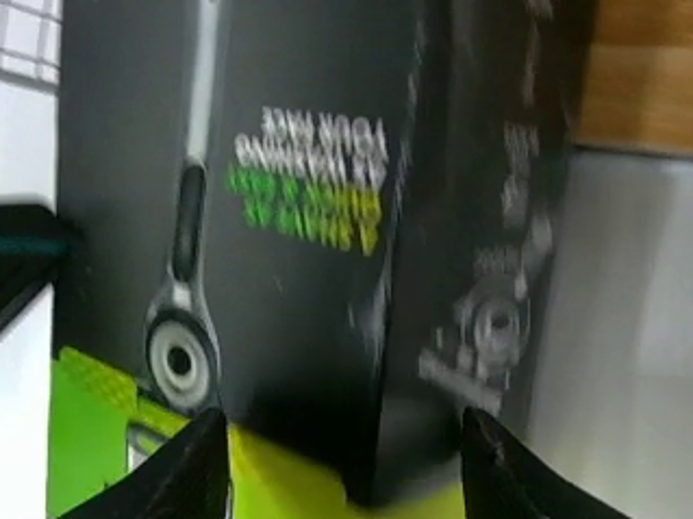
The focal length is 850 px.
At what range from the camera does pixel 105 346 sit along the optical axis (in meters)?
0.177

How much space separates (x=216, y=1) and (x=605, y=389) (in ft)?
0.349

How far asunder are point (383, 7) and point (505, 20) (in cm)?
2.3

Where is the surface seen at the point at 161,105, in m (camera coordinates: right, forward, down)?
(-0.034, 0.161, -0.029)

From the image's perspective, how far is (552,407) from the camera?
0.588ft

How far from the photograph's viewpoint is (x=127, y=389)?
0.173 metres

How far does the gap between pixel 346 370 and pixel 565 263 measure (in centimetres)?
6.7

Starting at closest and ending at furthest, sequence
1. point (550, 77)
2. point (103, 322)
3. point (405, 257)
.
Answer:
point (405, 257) < point (550, 77) < point (103, 322)

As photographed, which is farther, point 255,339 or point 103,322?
point 103,322

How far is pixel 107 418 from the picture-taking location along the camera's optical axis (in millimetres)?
178

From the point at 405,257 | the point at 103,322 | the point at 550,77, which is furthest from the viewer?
the point at 103,322

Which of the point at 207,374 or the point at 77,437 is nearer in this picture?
the point at 207,374

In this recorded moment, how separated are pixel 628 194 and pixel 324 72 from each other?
0.073m

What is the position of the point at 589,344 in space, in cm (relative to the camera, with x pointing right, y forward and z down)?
(5.1, 17.5, 1.8)

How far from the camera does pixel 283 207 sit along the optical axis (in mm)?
142

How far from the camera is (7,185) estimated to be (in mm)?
323

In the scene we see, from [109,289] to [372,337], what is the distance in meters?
0.068

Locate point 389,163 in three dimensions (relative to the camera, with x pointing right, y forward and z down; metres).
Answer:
(0.007, 0.128, -0.014)

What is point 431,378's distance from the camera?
0.141m

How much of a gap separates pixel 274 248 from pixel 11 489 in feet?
0.711

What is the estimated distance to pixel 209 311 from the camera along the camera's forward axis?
0.508ft

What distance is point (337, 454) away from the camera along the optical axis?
137 mm
